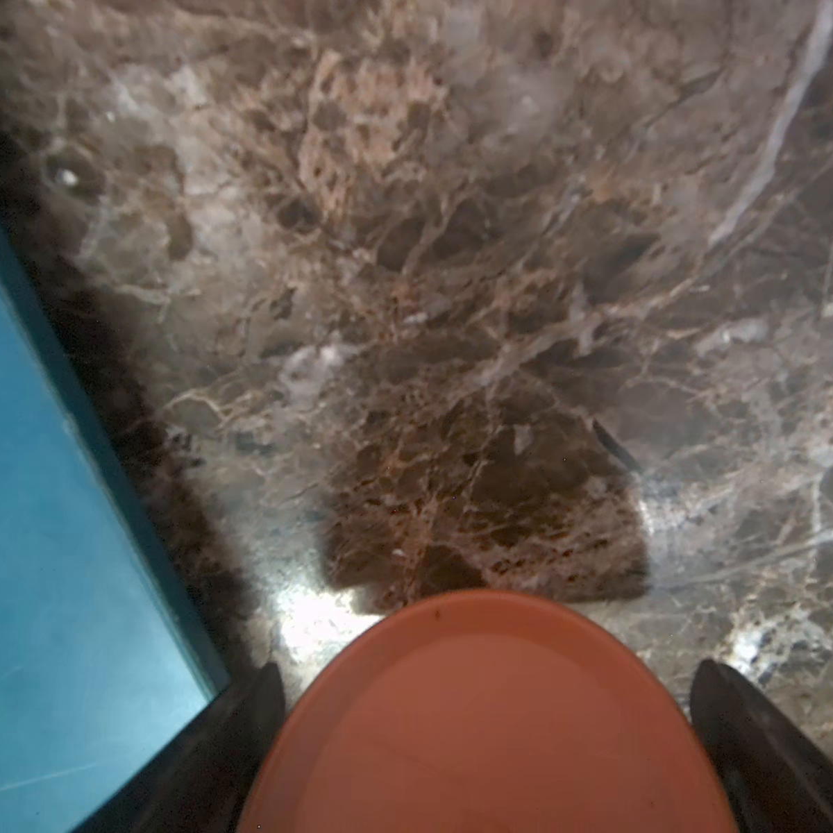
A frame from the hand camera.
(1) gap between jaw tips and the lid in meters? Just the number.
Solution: 0.022
